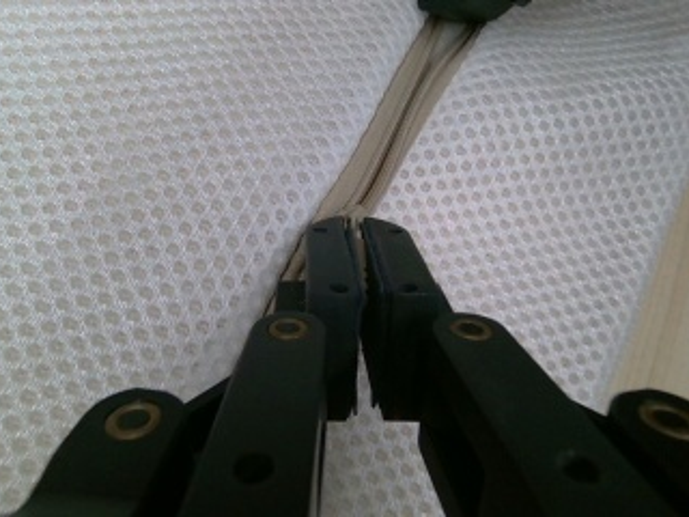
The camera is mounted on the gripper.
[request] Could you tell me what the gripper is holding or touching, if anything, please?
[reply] It appears to be gripping the beige zipper
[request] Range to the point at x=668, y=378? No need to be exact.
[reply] about 13 cm
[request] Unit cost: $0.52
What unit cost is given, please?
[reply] $0.52
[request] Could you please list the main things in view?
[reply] White mesh fabric, beige zipper, black gripper, dark object at the top edge, light wood-like surface
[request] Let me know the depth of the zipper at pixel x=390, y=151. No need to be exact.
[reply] about 11 cm
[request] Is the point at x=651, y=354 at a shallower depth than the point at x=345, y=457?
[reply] no
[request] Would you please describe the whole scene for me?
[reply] A black gripper with brass-coloured rings at its joints reaches over white mesh fabric. A beige zipper runs up the fabric from the gripper's fingertips towards a dark object at the top edge. A strip of light, wood-like surface shows at the right.
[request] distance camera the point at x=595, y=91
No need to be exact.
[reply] about 14 cm
